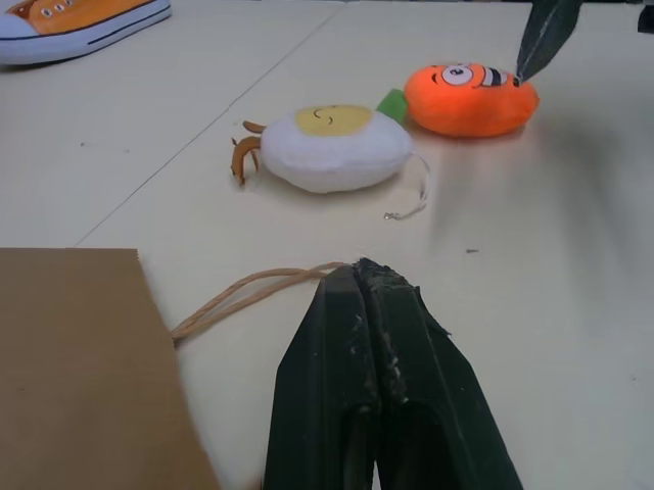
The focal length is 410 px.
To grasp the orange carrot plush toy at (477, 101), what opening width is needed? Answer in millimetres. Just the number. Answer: 48
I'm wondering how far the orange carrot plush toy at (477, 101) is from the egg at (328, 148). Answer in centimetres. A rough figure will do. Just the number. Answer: 11
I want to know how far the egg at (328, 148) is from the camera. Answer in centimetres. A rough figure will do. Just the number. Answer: 22
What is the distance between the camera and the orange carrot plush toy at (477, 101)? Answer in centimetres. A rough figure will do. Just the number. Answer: 26
